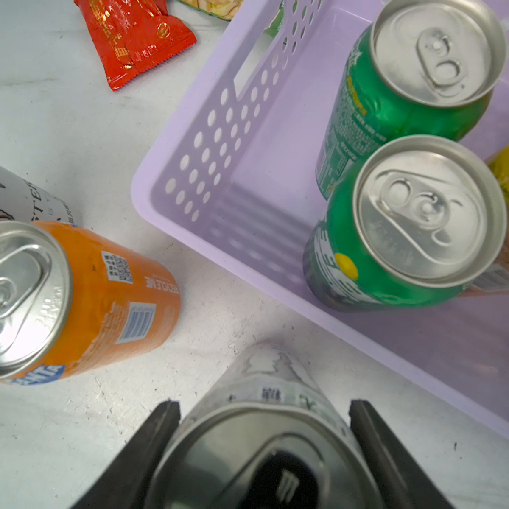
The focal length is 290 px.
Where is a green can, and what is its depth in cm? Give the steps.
Location: (423, 69)
Endpoints: (341, 81), (477, 121)
Span in the image = √((477 - 341)² + (121 - 81)²) = 142 px
Physical span ≈ 6.1 cm
Distance = focal length · physical span / span in the image = 290 · 6.1 / 142 = 12.5 cm
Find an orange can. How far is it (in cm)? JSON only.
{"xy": [47, 303], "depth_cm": 10.5}
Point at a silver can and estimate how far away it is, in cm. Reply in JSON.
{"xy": [265, 433], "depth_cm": 6.9}
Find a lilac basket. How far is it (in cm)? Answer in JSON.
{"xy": [222, 188], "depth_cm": 22.8}
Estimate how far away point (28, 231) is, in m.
0.110
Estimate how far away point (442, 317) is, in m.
0.206
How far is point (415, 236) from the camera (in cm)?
10.5
